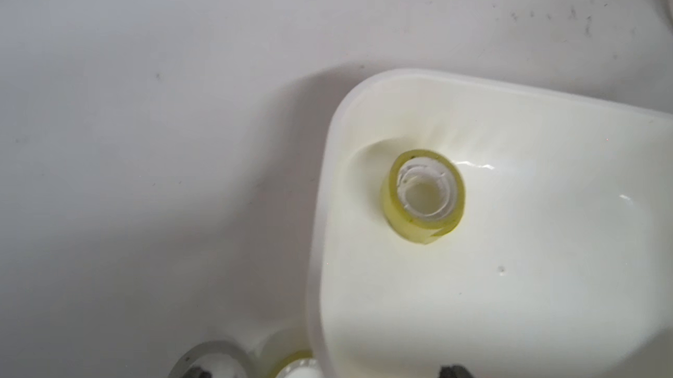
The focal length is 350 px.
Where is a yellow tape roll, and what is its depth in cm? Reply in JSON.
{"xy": [422, 187], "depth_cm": 20.6}
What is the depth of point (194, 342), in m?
0.194
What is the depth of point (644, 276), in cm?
23.1
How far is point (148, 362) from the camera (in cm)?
18.8
